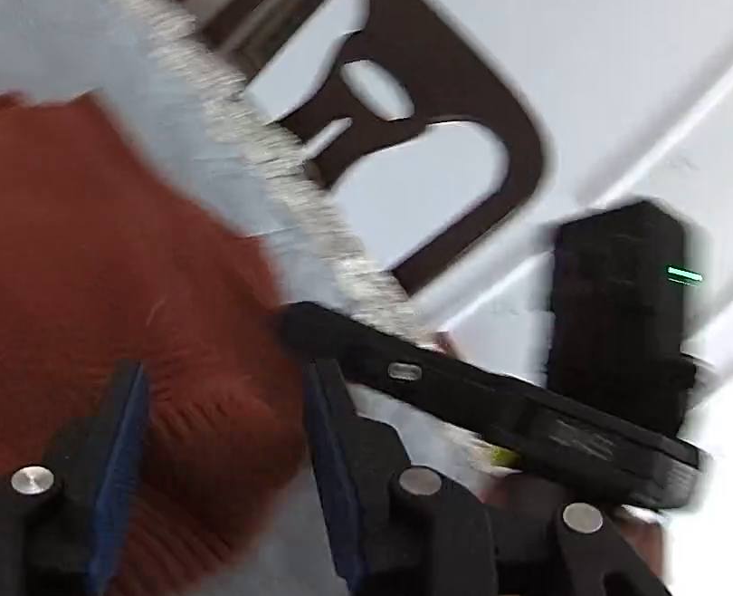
> Is it more than 55 cm from the camera to the surface at x=70, y=94?
no
> Is it more than 20 cm from the camera to the surface at x=274, y=223?
yes
> Is it more than 3.2 cm from the camera to the surface at x=25, y=545?
yes
> Is it more than 8.8 cm from the camera to the surface at x=677, y=250?
yes
> Is it more than 100 cm from the camera to the surface at x=505, y=345?
yes
> Is it more than 10 cm from the camera to the surface at x=504, y=562?
no
> Give the depth of the surface at x=228, y=95 relative to the camera. Use a full sentence.
The surface at x=228, y=95 lies at roughly 42.5 cm from the camera.
